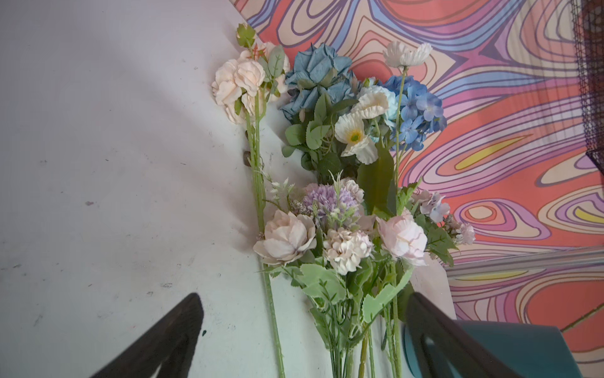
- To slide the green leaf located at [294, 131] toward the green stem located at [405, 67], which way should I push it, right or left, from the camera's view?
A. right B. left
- A. right
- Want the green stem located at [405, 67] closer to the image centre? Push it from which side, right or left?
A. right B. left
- A. right
